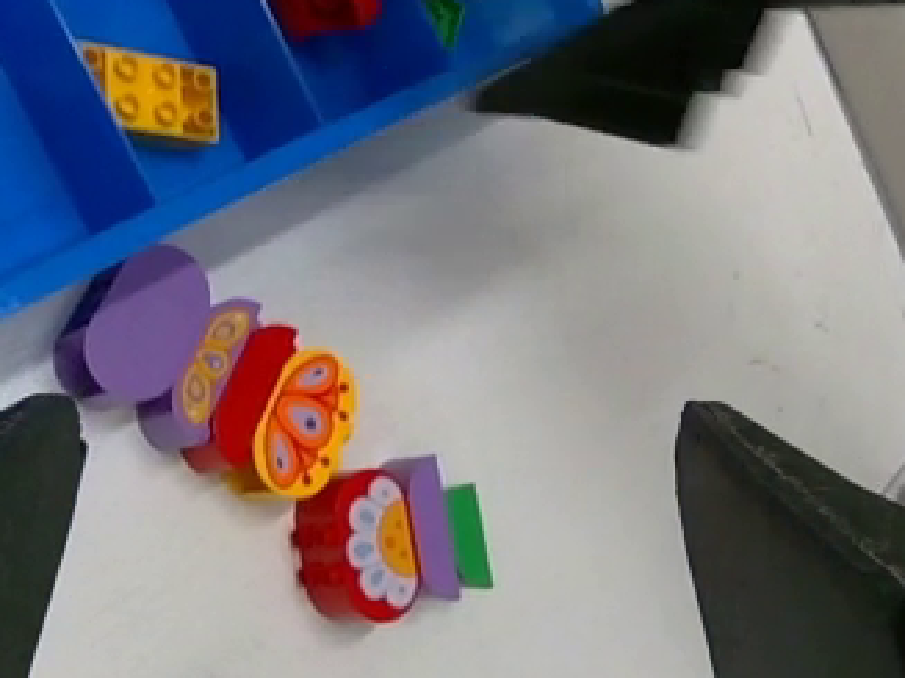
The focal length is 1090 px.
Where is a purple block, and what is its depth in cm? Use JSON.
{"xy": [435, 552], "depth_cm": 46.6}
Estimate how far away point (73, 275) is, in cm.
33.3
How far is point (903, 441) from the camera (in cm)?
79.7
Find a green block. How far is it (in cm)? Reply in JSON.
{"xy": [460, 499], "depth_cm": 48.1}
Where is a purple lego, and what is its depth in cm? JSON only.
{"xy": [175, 416], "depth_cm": 40.3}
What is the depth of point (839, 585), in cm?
9.2
